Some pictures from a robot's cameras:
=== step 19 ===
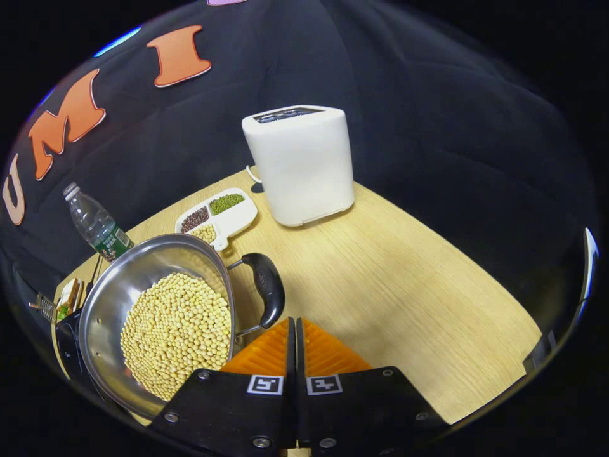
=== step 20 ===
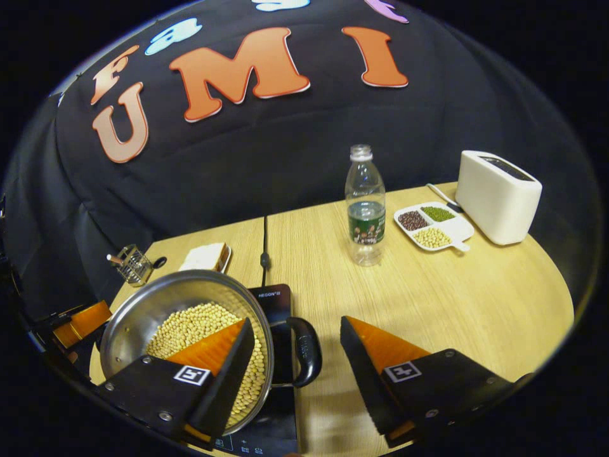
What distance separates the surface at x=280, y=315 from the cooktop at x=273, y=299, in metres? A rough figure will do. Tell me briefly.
Roughly 0.03 meters in a straight line.
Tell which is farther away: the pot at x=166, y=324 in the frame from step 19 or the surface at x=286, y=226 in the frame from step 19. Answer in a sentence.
It would be the surface at x=286, y=226 in the frame from step 19.
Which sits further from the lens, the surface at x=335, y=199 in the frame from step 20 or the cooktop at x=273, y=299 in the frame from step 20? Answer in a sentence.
The surface at x=335, y=199 in the frame from step 20 is further away.
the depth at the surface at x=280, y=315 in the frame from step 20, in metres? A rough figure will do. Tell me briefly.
0.23 meters, roughly.
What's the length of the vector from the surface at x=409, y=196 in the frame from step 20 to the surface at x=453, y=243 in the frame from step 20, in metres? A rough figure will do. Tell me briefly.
0.24 meters
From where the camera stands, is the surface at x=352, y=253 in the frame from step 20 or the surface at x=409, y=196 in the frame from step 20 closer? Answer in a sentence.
That would be the surface at x=352, y=253 in the frame from step 20.
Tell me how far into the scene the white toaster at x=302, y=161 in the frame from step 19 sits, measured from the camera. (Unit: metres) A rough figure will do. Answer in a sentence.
The depth is 0.20 meters.
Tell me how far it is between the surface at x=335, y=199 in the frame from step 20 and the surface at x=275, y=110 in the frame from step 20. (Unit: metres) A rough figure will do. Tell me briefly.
0.34 meters or so.
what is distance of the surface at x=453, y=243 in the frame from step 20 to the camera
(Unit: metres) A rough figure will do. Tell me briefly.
Around 0.30 meters.
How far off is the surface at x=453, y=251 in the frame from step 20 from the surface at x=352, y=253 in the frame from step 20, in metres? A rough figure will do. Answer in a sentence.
I get 0.20 meters.
